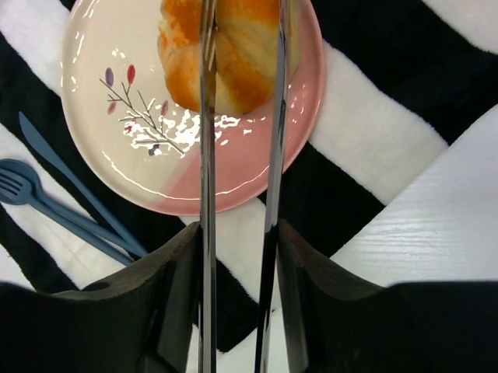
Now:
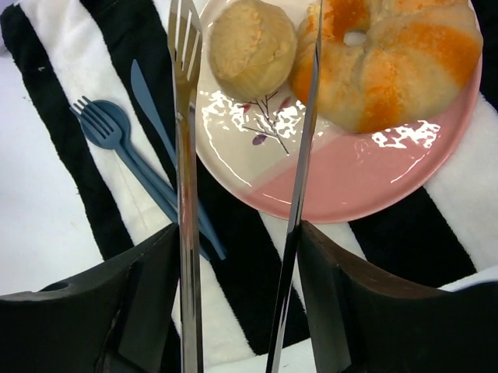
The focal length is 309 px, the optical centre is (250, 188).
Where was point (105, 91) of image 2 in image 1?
[2, 150]
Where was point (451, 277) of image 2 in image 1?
[365, 216]
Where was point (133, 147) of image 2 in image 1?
[47, 194]
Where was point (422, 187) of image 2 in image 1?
[307, 143]
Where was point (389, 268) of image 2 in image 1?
[309, 228]
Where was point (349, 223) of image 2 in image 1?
[259, 198]
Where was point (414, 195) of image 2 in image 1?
[303, 152]
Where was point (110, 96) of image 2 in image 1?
[9, 154]
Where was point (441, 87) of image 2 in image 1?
[273, 49]
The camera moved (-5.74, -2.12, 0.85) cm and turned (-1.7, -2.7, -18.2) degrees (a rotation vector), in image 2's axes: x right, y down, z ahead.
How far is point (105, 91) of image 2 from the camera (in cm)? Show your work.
In image 1: (2, 150)
Lens distortion: small
With the camera's turn undone = (2, 150) rotated by (1.7, 2.7, 18.2) degrees = (48, 71)
Disparity in x = 48 − 105 = -57 px
Pixels from centre = 48 − 250 = -202 px
Depth = (focal length × move right − pixels from centre × move ahead) ÷ disparity = (309 × (-5.74) − (-202) × 0.85) ÷ (-57) = (-1773.66 − (-171.7)) ÷ (-57) = -1601.96 ÷ (-57) = 28.1 cm
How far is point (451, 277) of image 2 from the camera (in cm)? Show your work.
In image 1: (365, 216)
Lens distortion: small
With the camera's turn undone = (365, 216) rotated by (1.7, 2.7, 18.2) degrees = (368, 245)
Disparity in x = 368 − 451 = -83 px
Pixels from centre = 368 − 250 = 118 px
Depth = (focal length × move right − pixels from centre × move ahead) ÷ disparity = (309 × (-5.74) − 118 × 0.85) ÷ (-83) = (-1773.66 − 100.3) ÷ (-83) = -1873.96 ÷ (-83) = 22.6 cm
